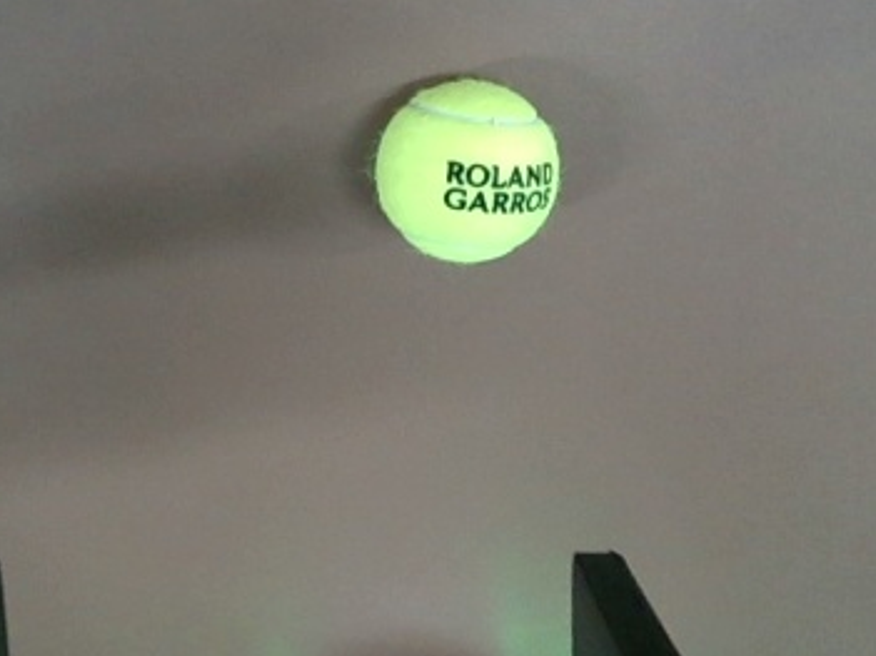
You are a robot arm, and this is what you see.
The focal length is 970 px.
The span of the yellow-green tennis ball near <470, 170> from edge to edge is seven centimetres.
Relative to the camera, the yellow-green tennis ball near <470, 170> sits at a depth of thirty-three centimetres.
